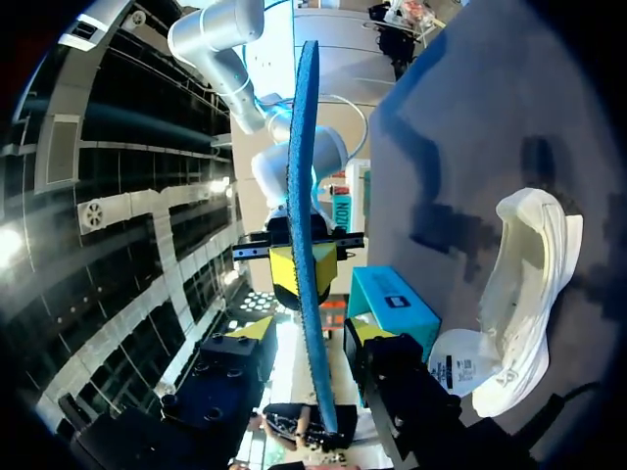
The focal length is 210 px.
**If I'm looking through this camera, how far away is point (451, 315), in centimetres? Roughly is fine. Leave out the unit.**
33

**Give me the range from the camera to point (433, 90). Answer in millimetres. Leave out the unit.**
318

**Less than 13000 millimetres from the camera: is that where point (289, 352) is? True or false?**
True.

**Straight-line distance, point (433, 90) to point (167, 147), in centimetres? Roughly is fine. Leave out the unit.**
572

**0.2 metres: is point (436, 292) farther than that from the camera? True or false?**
True.

